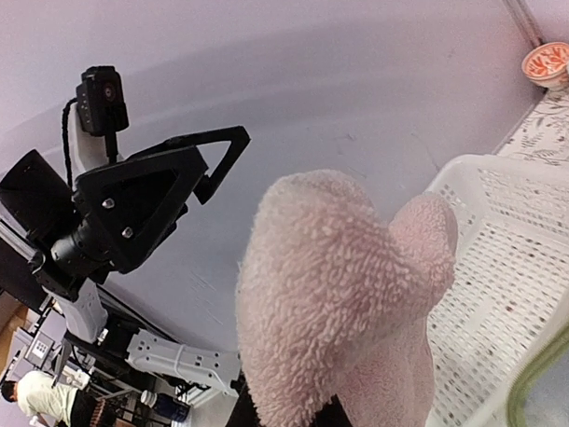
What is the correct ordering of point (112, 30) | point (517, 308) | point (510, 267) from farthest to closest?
point (112, 30), point (510, 267), point (517, 308)

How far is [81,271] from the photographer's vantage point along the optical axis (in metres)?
0.249

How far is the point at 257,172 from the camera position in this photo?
0.533 metres

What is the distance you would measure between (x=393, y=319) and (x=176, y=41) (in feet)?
1.623

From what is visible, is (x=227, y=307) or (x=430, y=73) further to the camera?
(x=227, y=307)

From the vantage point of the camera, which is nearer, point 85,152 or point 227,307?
point 85,152

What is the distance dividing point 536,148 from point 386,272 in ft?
1.760

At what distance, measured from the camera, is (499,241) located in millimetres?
386

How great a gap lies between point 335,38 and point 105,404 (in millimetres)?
3973

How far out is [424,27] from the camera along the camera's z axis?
0.438m

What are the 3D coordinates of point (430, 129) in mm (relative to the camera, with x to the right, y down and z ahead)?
(264, -152, 521)

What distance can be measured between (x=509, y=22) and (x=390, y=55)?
0.285 metres

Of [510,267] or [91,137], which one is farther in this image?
[510,267]

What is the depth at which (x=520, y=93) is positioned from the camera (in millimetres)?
494

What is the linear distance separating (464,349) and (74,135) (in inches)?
18.65

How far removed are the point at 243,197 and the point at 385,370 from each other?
47.5 cm

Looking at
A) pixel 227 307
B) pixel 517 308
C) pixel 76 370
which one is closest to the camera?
pixel 517 308

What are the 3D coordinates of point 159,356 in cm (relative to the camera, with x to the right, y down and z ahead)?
(-19.6, 22.6, 44.1)

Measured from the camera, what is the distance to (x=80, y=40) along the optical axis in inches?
15.46

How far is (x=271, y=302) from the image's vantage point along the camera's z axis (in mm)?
66

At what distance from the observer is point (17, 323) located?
2.536 meters

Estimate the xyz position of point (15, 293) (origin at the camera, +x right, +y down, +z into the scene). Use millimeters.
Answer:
(-649, 195, 560)

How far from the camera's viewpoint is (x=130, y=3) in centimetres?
38.0
